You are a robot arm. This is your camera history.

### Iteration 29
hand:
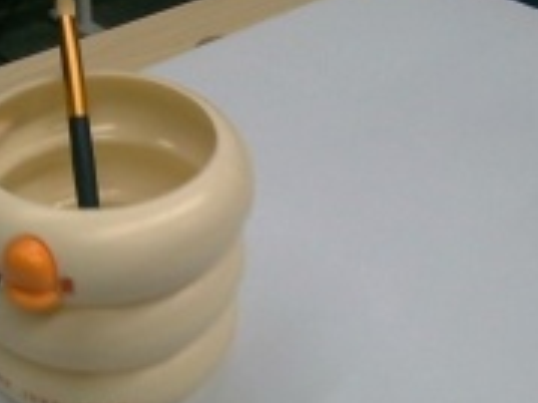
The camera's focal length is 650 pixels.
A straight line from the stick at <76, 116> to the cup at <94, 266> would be 0.075 meters long.
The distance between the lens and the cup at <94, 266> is 0.182 meters.

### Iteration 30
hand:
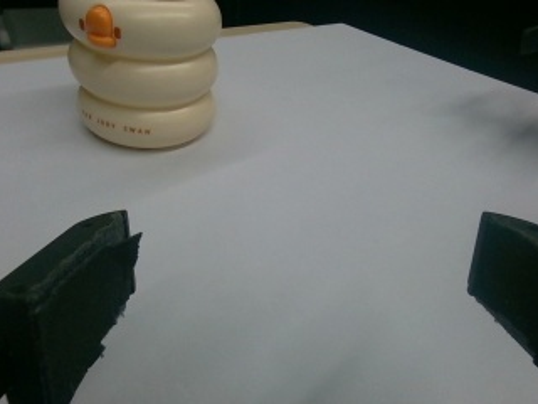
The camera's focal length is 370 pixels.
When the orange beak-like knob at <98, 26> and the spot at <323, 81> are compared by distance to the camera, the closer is the orange beak-like knob at <98, 26>.
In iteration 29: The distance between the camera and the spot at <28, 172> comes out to 0.241 meters.
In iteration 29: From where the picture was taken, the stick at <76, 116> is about 0.234 meters away.
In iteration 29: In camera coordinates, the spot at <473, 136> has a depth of 0.424 meters.
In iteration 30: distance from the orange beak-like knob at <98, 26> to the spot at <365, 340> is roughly 0.226 meters
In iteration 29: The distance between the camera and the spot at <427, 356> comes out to 0.286 meters.
